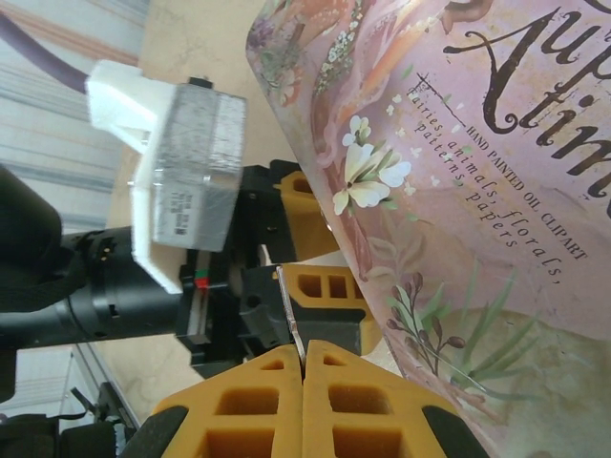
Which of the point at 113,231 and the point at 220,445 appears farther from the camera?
the point at 113,231

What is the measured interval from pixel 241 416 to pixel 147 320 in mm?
125

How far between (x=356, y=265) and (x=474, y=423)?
2.22 inches

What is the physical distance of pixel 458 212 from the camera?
107 millimetres

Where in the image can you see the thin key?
(289, 308)

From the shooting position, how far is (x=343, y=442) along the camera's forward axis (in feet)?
0.197

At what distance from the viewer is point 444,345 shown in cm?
10.5

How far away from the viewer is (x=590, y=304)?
0.083 m

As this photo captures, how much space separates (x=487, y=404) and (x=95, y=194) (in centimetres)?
72.9

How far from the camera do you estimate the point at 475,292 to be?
0.330 ft

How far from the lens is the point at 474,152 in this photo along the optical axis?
0.106 m

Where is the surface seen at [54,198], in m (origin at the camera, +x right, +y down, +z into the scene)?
(-0.426, -0.048, 0.639)

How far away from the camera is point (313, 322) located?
139mm

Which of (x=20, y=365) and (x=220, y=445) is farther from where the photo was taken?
(x=20, y=365)

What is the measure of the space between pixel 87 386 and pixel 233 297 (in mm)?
612

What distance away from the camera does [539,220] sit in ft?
0.302

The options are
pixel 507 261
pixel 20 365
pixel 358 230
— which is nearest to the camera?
pixel 507 261

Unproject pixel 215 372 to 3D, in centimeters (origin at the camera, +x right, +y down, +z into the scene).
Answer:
(-3.7, 6.1, 15.8)
